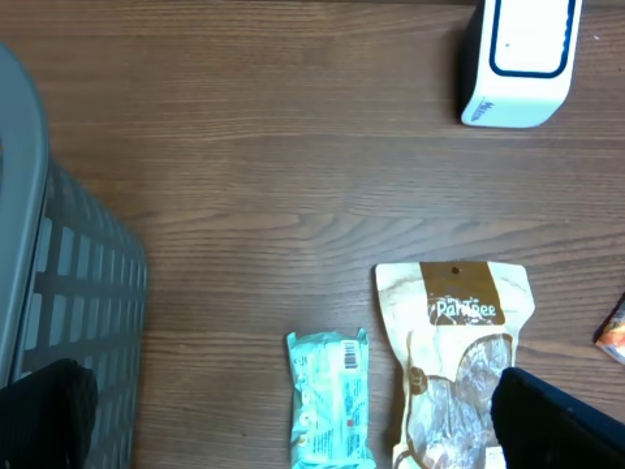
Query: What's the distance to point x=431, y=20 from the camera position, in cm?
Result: 48.8 centimetres
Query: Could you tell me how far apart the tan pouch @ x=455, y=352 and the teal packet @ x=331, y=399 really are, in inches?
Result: 4.7 inches
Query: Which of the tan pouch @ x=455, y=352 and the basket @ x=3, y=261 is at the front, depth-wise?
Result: the basket
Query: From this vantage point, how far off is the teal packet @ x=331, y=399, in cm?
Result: 38.7 centimetres
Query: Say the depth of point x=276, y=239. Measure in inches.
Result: 17.2 inches
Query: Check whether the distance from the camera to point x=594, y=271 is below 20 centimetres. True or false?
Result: false
